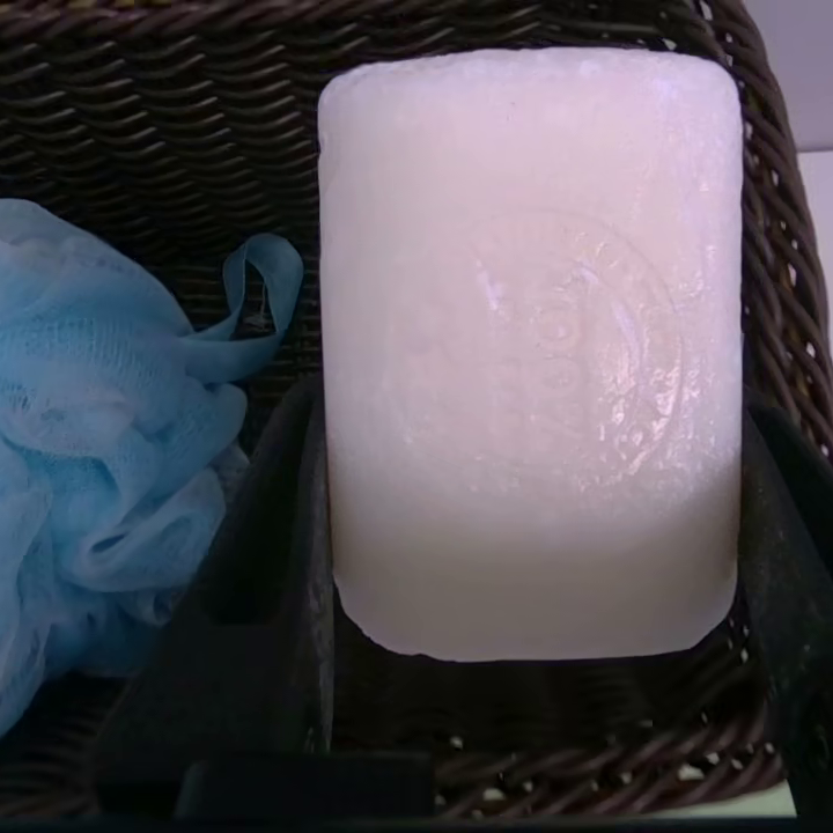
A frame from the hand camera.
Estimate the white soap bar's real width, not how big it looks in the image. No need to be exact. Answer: About 6cm.
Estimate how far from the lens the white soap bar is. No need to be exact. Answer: About 10cm.
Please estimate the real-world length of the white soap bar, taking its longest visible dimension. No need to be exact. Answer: About 9cm.
